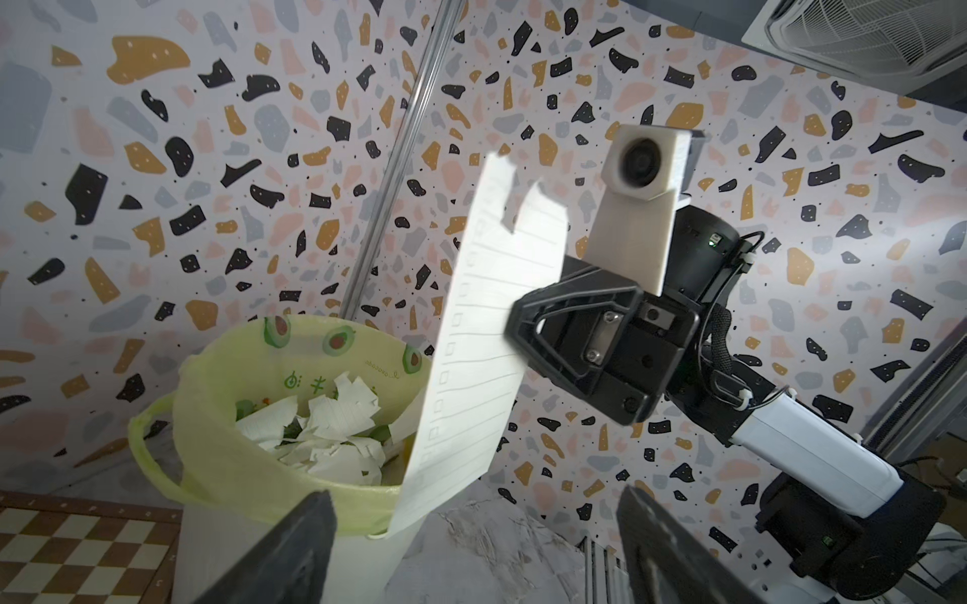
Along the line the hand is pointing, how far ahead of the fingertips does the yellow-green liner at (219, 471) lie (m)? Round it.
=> Approximately 0.10 metres.
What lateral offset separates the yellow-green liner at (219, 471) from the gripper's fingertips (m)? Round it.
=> About 0.18 metres to the left, I think.
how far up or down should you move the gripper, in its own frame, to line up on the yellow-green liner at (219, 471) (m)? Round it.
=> Shift 0.11 metres down.
